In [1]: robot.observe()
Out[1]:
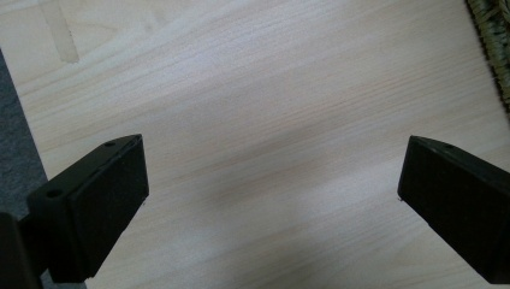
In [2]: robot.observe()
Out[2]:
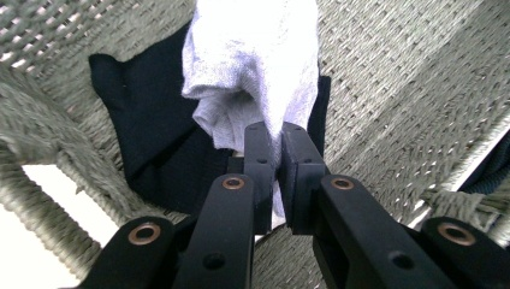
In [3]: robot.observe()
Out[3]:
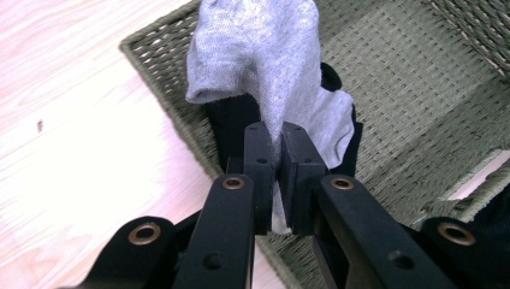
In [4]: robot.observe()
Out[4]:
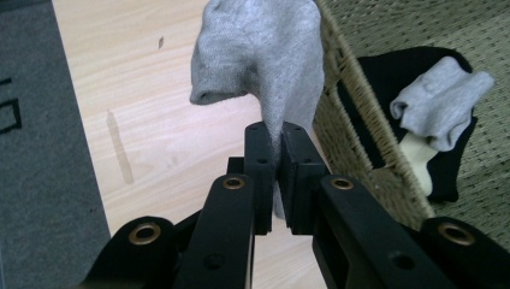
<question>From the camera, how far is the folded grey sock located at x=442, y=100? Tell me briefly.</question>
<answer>Its depth is about 24.7 centimetres.</answer>
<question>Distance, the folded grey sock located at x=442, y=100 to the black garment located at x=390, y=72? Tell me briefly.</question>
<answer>Somewhere around 7.3 centimetres.</answer>
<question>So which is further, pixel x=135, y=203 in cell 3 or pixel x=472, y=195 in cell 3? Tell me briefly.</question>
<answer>Pixel x=135, y=203 in cell 3, it's more distant.</answer>
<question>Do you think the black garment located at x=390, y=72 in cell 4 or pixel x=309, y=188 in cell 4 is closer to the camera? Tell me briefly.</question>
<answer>pixel x=309, y=188 in cell 4</answer>
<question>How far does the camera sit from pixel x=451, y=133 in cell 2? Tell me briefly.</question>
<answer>I'd estimate 19.7 centimetres.</answer>
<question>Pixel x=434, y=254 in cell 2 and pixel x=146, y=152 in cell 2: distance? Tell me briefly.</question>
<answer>Roughly 17.0 centimetres in a straight line.</answer>
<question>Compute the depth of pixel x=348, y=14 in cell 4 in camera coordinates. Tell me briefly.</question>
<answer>Estimated at 29.3 centimetres.</answer>
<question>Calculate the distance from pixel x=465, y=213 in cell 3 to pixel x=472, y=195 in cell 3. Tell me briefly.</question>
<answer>~1.8 centimetres</answer>
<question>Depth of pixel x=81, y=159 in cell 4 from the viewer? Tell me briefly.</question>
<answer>91.2 centimetres.</answer>
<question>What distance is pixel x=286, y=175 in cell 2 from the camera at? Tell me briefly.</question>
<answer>9.2 centimetres.</answer>
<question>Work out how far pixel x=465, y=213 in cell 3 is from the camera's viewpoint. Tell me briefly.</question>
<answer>Approximately 18.4 centimetres.</answer>
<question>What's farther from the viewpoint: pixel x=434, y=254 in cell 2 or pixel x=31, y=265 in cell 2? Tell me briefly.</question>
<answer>Probably pixel x=31, y=265 in cell 2.</answer>
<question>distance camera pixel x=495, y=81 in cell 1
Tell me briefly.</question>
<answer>It's 14.1 centimetres away.</answer>
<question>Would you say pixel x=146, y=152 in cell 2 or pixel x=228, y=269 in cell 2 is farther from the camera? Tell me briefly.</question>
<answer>Pixel x=146, y=152 in cell 2 lies farther out.</answer>
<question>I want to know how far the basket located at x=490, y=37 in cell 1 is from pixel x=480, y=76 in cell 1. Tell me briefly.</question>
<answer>Straight line: 2.0 centimetres.</answer>
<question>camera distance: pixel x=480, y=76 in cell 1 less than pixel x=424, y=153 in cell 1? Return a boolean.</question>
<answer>false</answer>
